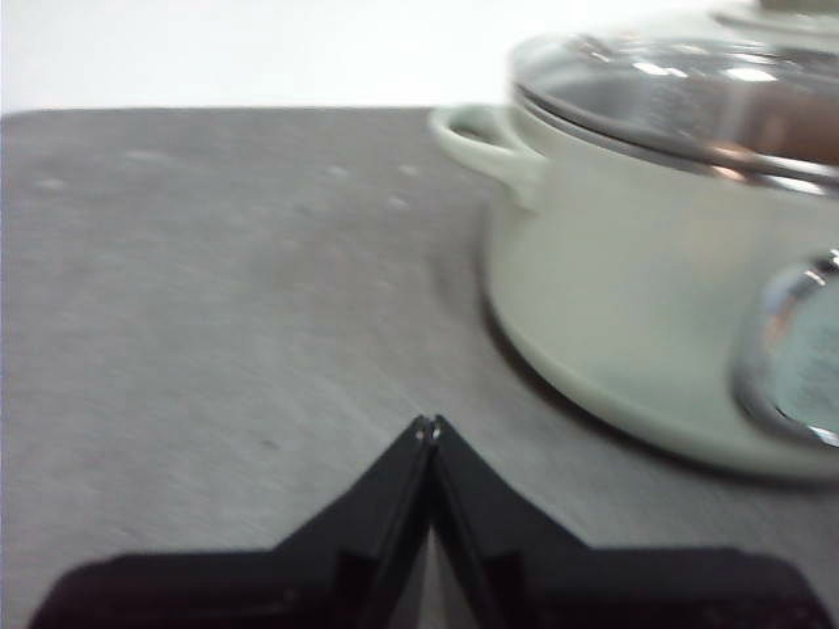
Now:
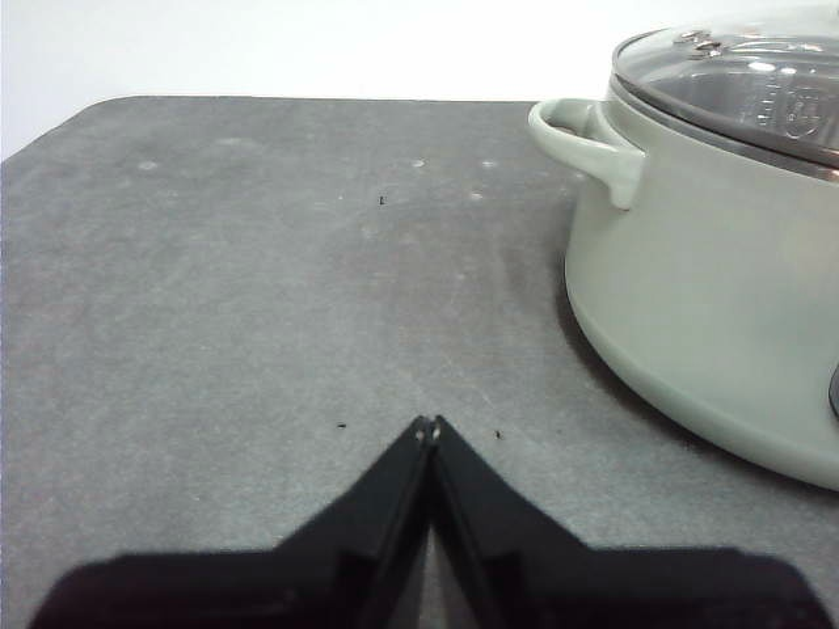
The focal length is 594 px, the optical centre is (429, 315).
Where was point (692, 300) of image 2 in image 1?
[601, 299]
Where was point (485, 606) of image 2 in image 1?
on the gripper
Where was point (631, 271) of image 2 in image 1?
[544, 274]
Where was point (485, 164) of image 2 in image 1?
[403, 170]
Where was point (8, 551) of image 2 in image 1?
out of view
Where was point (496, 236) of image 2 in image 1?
[418, 242]
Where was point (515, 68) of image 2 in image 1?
[430, 75]
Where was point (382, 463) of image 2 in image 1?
on the gripper
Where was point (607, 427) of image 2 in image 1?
[532, 424]
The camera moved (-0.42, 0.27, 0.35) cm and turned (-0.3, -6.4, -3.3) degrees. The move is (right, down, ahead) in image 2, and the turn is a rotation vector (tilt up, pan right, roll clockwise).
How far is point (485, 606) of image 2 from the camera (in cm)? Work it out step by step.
In image 1: it moves with the camera, so can't triangulate
Depth: about 7.3 cm
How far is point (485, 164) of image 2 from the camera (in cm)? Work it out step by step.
In image 1: (403, 170)
Lens distortion: small
Corrected for the turn = (403, 170) rotated by (0.3, 6.4, 3.3) degrees = (478, 167)
Shift in x = 478 - 485 = -7 px, too small to triangulate
Depth: about 54.1 cm
